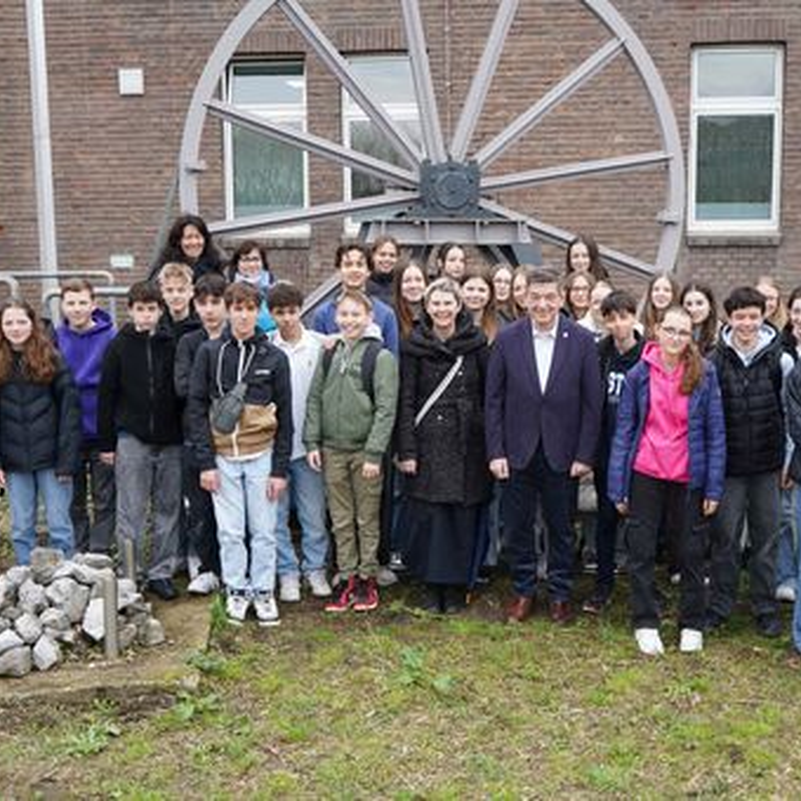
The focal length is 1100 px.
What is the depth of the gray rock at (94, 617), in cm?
448.8
